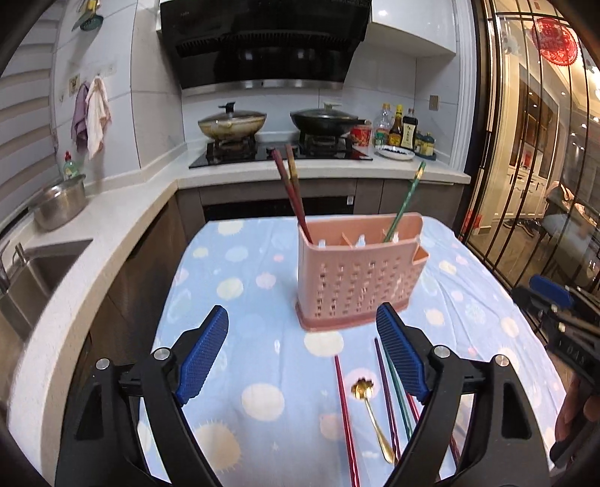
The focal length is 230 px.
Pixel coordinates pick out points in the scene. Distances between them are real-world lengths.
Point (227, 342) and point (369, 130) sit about 49.3 in from each other.
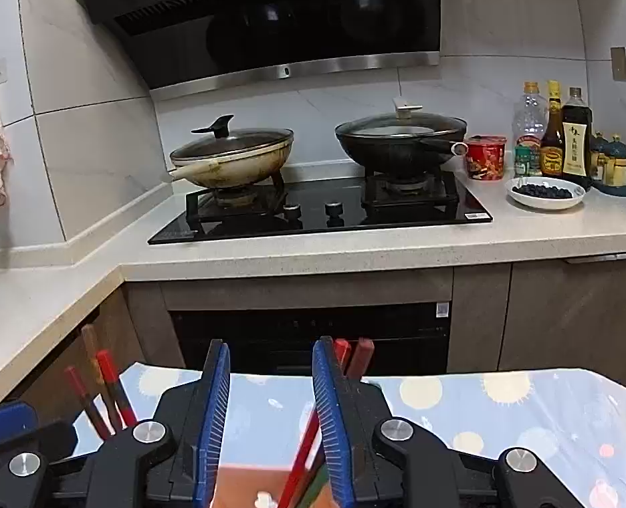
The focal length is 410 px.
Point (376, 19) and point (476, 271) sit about 28.1 in from each other.
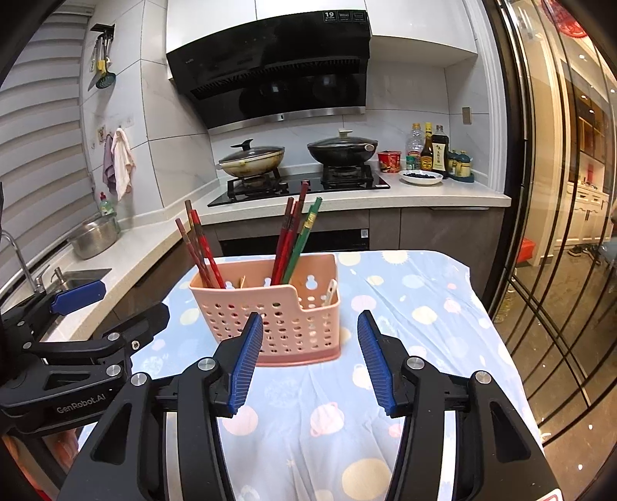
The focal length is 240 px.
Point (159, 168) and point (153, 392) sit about 40.7 in from each other.
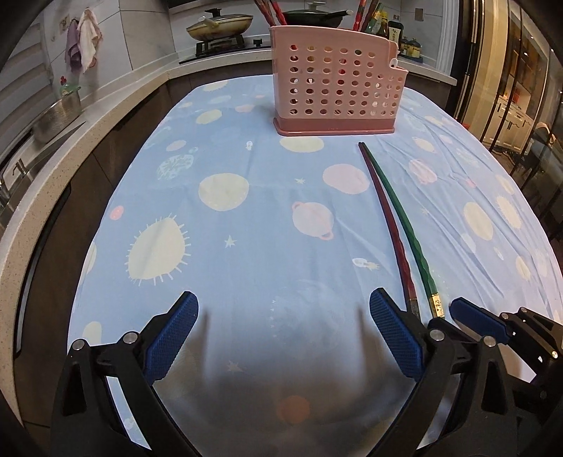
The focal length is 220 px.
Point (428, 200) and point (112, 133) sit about 23.6 in from each other.
